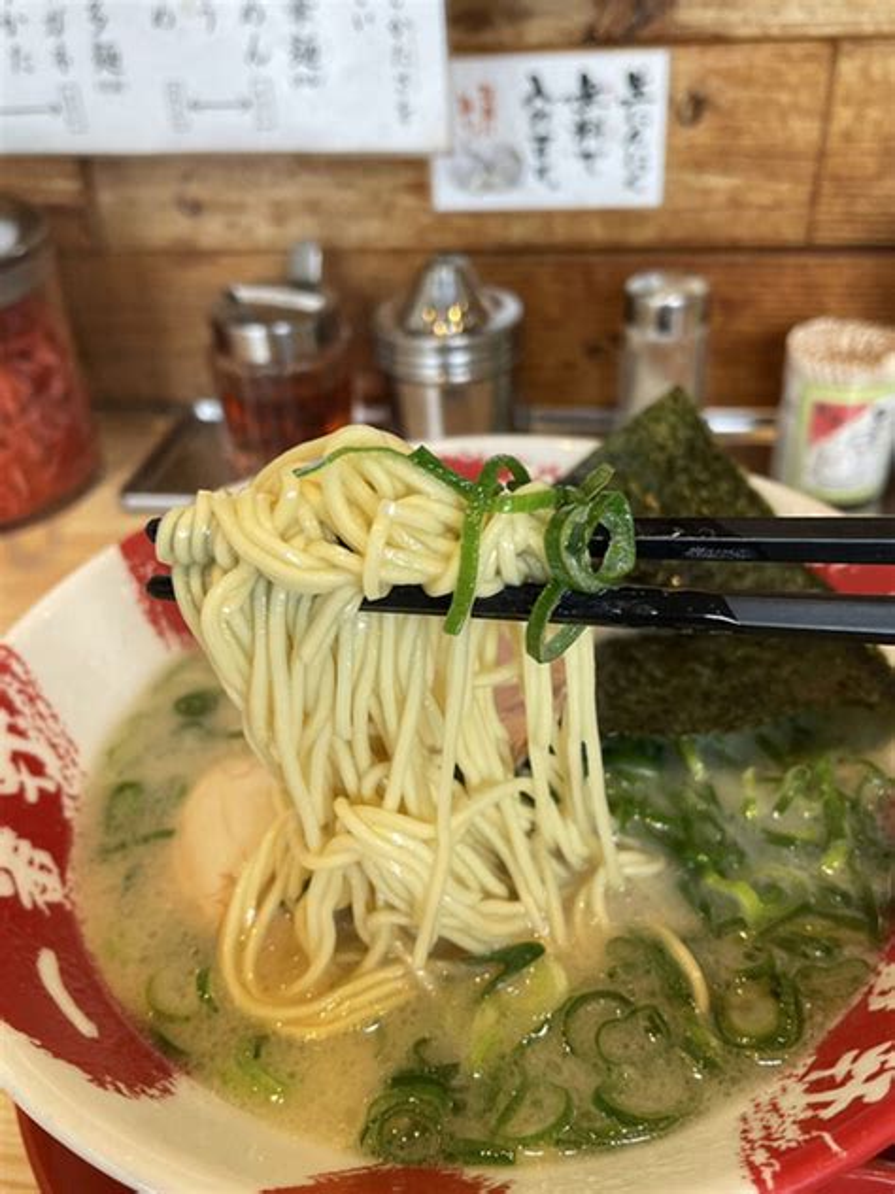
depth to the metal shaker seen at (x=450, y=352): 85.2 centimetres
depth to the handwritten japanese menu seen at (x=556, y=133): 85.0 centimetres
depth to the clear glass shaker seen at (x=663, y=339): 85.4 centimetres
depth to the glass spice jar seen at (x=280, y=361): 85.1 centimetres
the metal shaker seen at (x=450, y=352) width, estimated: 7.0 centimetres
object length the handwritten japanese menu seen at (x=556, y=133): 11.8 centimetres
